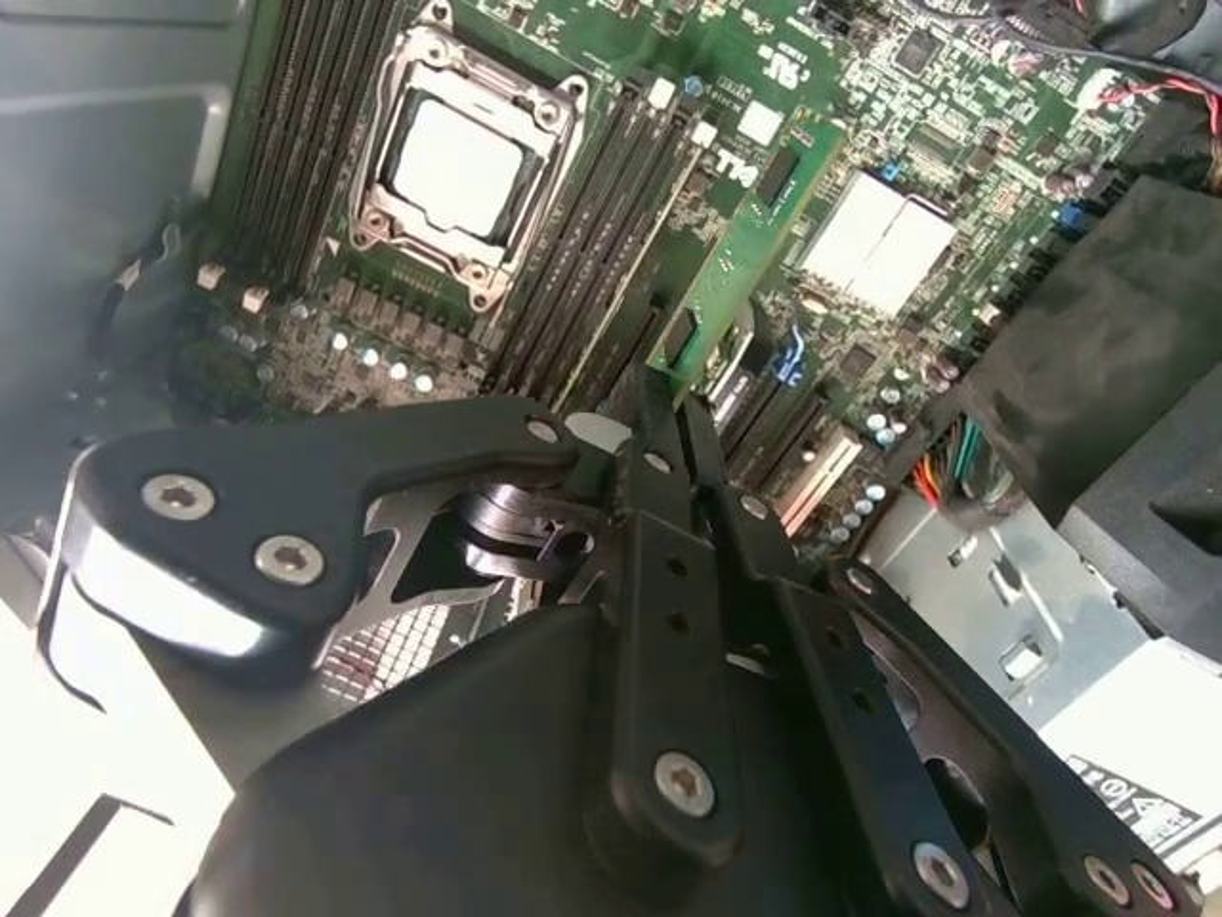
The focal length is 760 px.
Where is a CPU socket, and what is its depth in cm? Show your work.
Position in the image: (468, 157)
Edge pixels: (406, 253), (505, 68)
Size in the image = √((505 - 406)² + (253 - 68)²) = 210 px
Real size ≈ 8.3 cm
Distance from the camera = focal length × real size / size in the image = 760 × 8.3 / 210 = 30.0 cm
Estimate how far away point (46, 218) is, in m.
0.235
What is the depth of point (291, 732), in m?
0.071
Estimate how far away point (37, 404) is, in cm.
27.0
